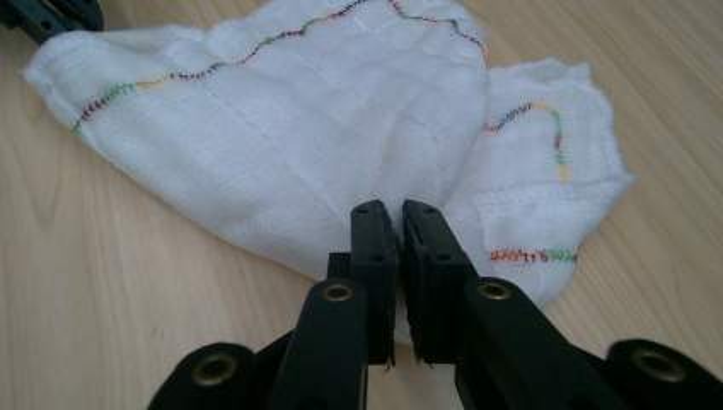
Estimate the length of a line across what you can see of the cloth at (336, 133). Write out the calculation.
True size: about 22.1 cm
Opposite edges: (47, 101), (623, 166)
Apparent size = sqrt((623 - 47)^2 + (166 - 101)^2) = 580 px
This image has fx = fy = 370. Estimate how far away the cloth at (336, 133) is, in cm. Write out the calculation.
Distance from the camera = focal length * true size / apparent size = 370 * 22.1 / 580 = 14.1 cm
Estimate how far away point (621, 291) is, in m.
0.153
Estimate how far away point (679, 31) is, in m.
0.230
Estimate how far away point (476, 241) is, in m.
0.120
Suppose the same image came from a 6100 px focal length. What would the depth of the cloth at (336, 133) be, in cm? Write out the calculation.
Distance from the camera = focal length * true size / apparent size = 6100 * 22.1 / 580 = 232.4 cm
